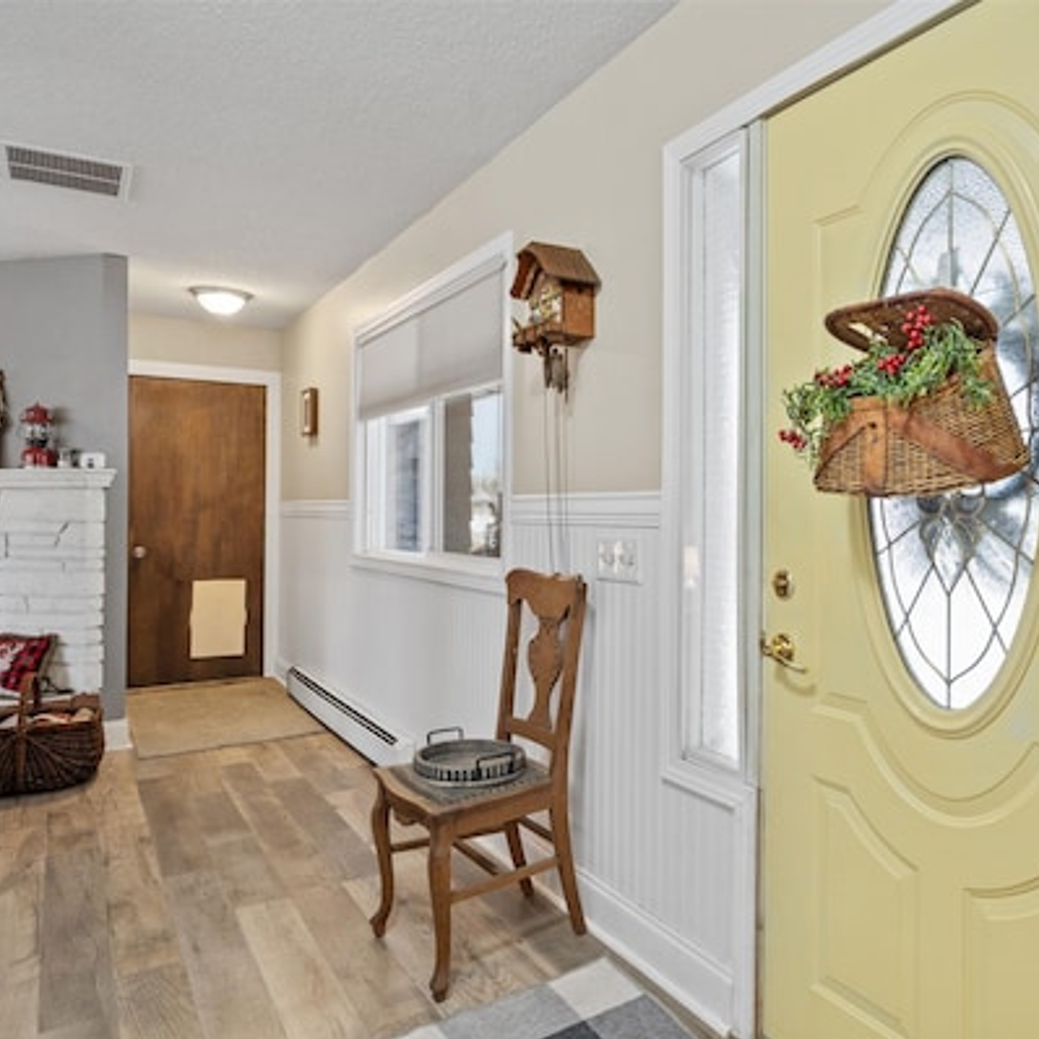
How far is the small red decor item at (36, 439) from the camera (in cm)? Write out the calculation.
Opposite edges: (38, 403), (40, 467)
Physical size: about 31.4 cm
Size in the image = sqrt((40 - 38)^2 + (467 - 403)^2) = 64 px
Focal length: about 860 px
Distance = focal length * physical size / size in the image = 860 * 31.4 / 64 = 421.9 cm
